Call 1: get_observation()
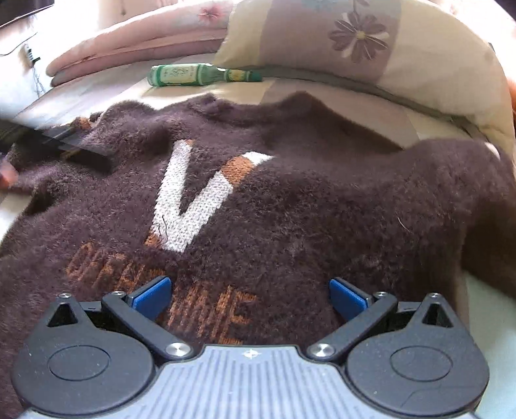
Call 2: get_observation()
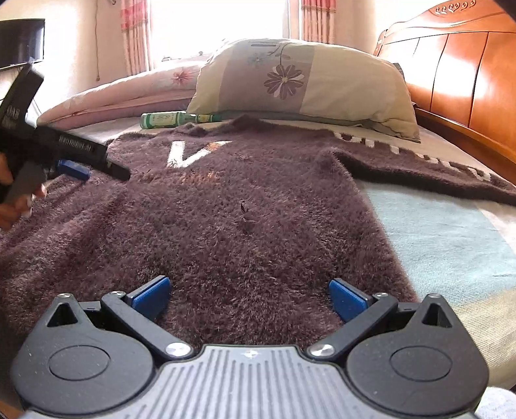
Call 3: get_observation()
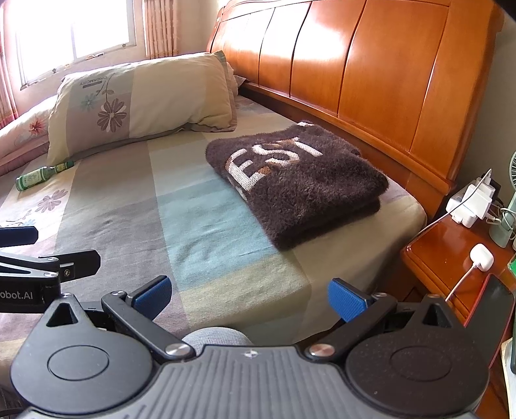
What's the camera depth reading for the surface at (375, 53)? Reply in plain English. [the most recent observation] Roughly 0.492 m.
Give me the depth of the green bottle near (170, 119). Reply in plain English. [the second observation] Its depth is about 0.614 m.
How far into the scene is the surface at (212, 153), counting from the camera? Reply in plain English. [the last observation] 0.498 m.
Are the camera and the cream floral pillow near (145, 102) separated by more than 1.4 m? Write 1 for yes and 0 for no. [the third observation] 0
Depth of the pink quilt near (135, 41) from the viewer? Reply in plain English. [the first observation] Roughly 0.625 m from the viewpoint.
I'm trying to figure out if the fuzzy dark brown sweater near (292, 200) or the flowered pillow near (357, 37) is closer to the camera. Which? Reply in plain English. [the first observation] Looks like the fuzzy dark brown sweater.
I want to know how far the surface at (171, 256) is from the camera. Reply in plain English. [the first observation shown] The surface at (171, 256) sits about 0.153 m away.
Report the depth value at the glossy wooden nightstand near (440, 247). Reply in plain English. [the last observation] I'd estimate 0.327 m.
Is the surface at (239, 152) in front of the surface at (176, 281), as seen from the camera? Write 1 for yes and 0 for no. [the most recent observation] 0
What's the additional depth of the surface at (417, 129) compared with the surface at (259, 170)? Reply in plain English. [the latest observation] Just about 0.063 m.
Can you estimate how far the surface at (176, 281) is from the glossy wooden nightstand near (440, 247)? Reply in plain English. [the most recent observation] approx 0.420 m
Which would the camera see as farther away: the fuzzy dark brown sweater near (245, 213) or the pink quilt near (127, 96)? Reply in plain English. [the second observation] The pink quilt, by depth.
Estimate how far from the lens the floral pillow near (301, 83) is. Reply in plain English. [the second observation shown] Roughly 0.574 m from the viewpoint.
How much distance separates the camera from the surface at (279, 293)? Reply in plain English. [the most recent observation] I'd estimate 0.309 m.
